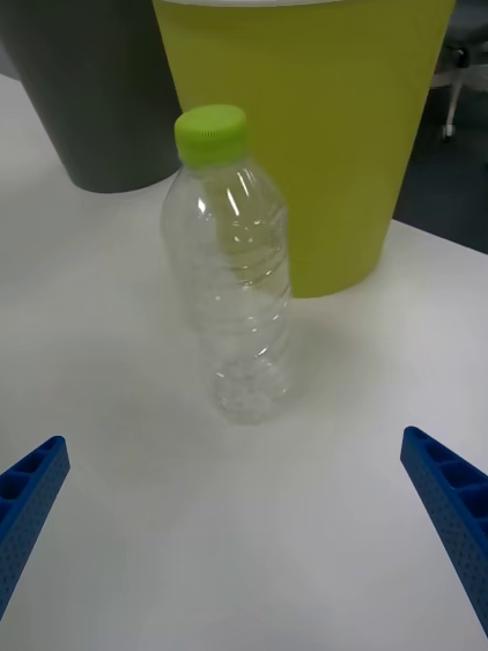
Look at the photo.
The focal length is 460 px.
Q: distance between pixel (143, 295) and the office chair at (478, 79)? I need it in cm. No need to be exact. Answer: 229 cm.
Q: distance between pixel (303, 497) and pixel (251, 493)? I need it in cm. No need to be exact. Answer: 3 cm.
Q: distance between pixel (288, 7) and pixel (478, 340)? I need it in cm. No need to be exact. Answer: 27 cm.
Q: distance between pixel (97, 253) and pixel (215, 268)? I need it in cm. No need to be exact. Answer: 29 cm.
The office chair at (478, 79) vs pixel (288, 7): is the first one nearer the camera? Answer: No.
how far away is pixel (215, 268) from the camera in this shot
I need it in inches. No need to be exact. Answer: 9 in.
